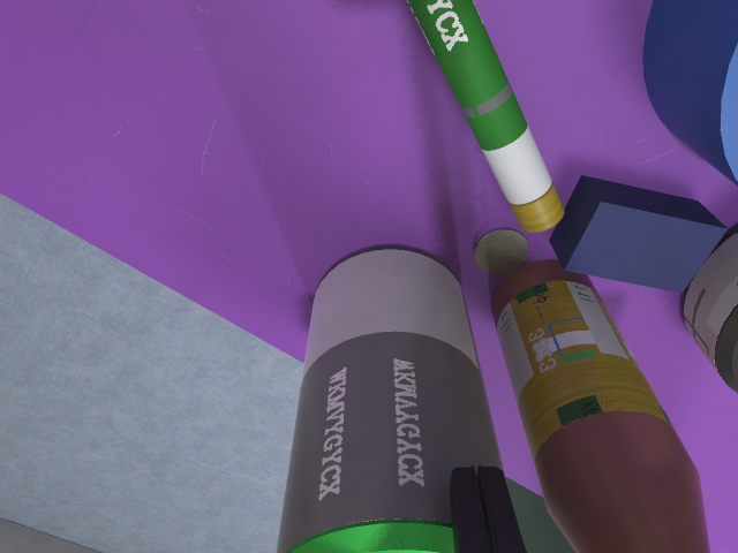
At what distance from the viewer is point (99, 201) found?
0.205 meters

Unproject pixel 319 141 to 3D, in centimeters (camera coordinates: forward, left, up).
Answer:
(19.0, 1.8, 4.9)

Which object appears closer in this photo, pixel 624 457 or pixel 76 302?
pixel 624 457

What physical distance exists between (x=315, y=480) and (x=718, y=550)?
355 millimetres

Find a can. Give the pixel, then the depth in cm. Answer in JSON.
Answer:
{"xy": [385, 410], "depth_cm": 14.5}

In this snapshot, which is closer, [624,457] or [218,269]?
[624,457]

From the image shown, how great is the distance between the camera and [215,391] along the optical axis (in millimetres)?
1423

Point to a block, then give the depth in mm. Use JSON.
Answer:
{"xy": [634, 235], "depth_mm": 187}

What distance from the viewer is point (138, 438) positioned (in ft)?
5.061

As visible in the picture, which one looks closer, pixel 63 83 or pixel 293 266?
pixel 63 83

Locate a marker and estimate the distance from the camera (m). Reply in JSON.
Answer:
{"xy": [490, 108], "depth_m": 0.166}

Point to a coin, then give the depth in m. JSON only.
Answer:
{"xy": [501, 251], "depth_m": 0.214}

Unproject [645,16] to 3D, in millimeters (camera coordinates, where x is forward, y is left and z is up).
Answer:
(165, -86, 81)

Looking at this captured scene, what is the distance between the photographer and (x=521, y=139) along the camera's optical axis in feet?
0.567

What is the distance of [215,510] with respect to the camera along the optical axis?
5.788 ft

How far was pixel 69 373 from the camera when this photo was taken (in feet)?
4.553

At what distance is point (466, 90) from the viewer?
164 mm

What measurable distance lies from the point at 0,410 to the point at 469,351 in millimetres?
1708

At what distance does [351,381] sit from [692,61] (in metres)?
0.130

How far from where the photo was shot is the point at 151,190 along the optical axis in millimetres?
202

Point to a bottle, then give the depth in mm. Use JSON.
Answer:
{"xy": [594, 419], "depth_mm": 154}

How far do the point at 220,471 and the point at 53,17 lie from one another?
165.9 cm
